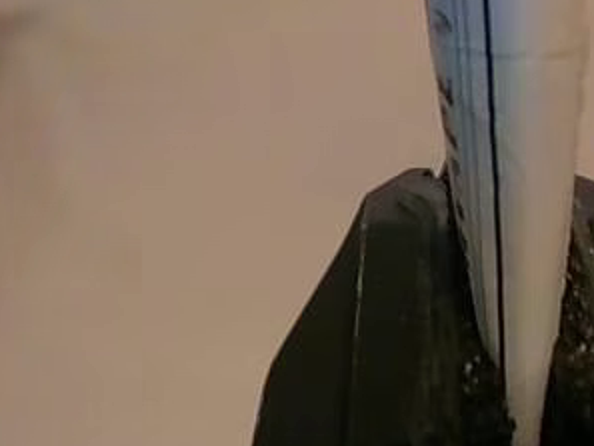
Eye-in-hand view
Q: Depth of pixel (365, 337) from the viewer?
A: ~0.065 metres
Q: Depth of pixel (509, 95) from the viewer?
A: ~0.061 metres
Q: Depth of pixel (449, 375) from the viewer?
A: ~0.062 metres
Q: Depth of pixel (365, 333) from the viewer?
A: ~0.065 metres
